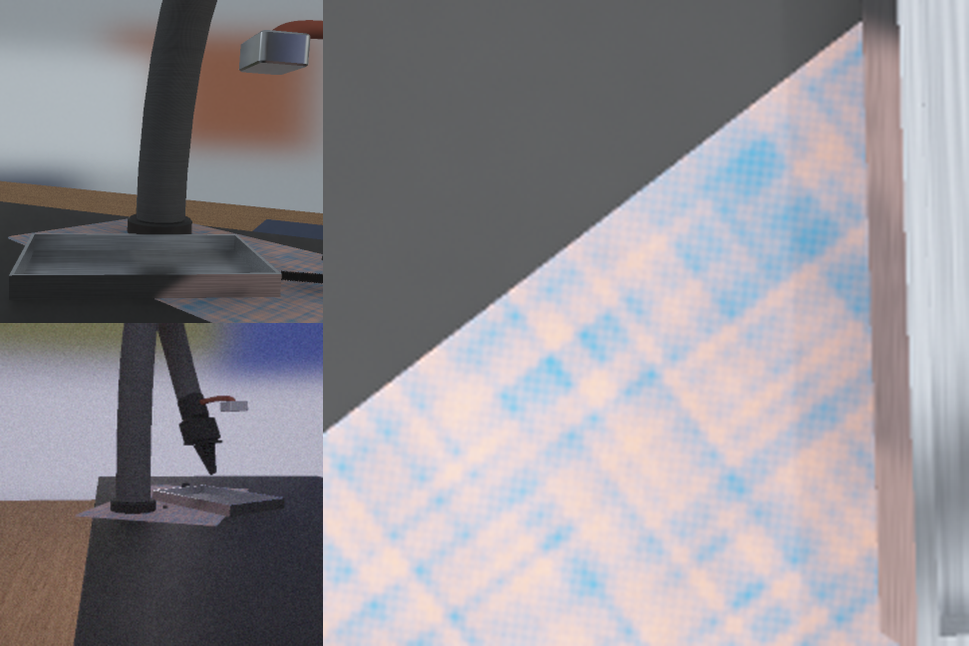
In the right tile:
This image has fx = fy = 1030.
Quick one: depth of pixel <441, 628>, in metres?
Estimated at 0.19 metres.
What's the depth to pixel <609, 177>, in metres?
Looks like 0.20 metres.
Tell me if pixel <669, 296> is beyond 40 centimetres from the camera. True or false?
False.
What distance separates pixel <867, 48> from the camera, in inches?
The camera is 8 inches from pixel <867, 48>.
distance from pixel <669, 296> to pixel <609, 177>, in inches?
~1 inch
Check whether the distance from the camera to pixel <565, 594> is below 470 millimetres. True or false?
True.
